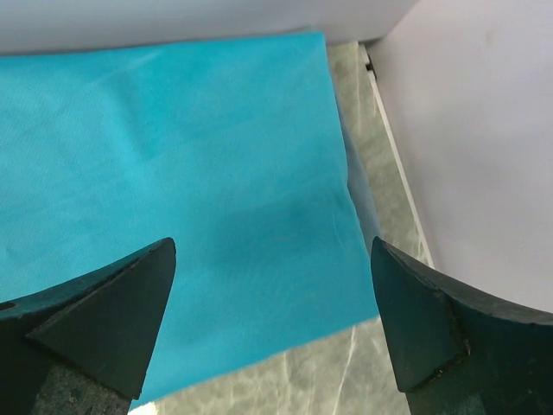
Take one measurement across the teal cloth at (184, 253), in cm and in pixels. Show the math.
Real size ≈ 21.4 cm
Edge pixels: (167, 45), (195, 382)
Size in the image = sqrt((195 - 167)^2 + (382 - 45)^2) = 338 px
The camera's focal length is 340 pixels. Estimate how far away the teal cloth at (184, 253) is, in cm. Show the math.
Distance from the camera = focal length * real size / size in the image = 340 * 21.4 / 338 = 21.5 cm
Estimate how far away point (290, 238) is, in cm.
23.3
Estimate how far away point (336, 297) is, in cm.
23.9
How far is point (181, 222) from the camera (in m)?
0.214
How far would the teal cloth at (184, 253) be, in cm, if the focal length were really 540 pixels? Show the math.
Distance from the camera = focal length * real size / size in the image = 540 * 21.4 / 338 = 34.2 cm
